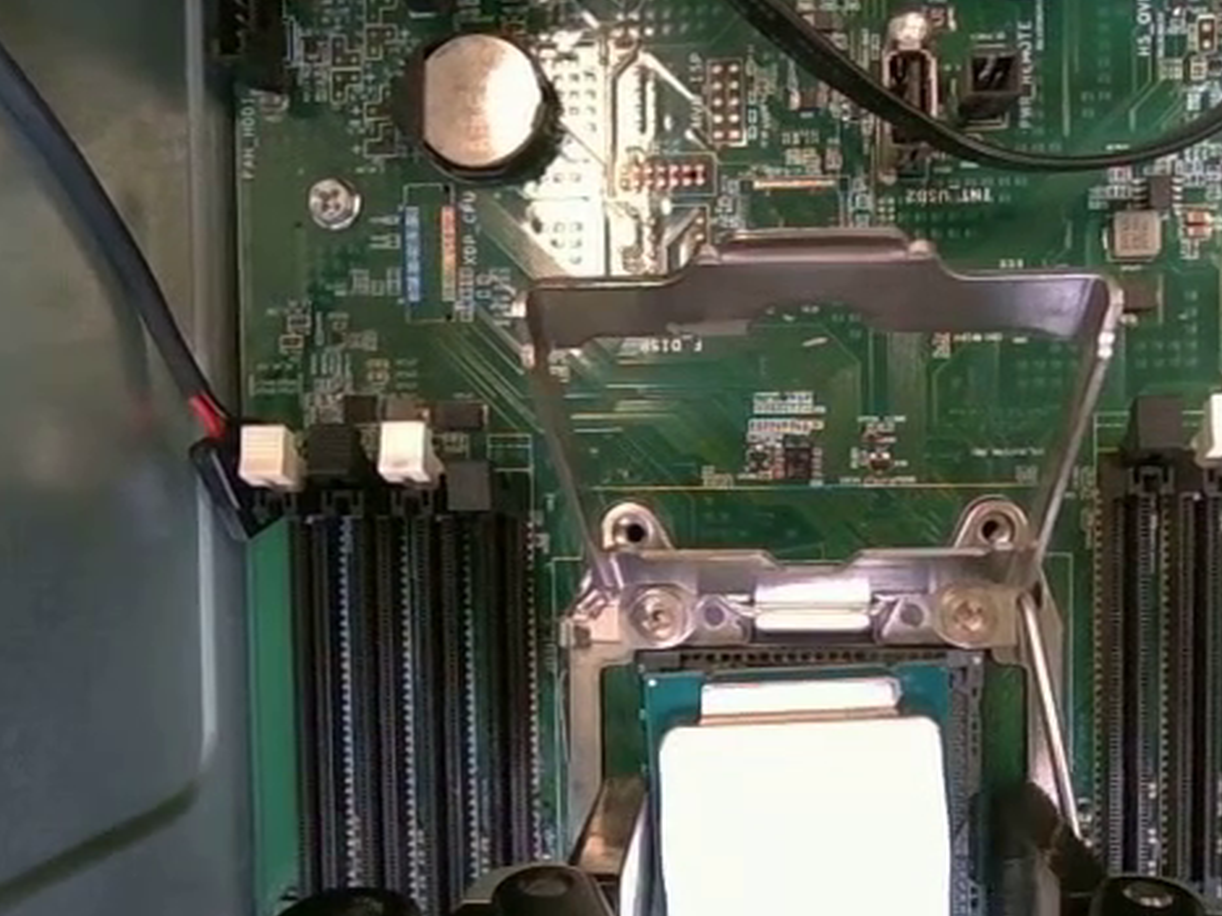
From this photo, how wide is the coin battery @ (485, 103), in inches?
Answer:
Somewhere near 0.8in.
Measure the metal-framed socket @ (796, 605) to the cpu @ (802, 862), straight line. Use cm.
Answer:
Best guess: 3.8cm.
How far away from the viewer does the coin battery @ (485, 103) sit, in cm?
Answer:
The depth is 15.7cm.
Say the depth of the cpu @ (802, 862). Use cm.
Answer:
Approximately 15.1cm.
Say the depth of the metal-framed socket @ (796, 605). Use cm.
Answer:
That's 15.4cm.
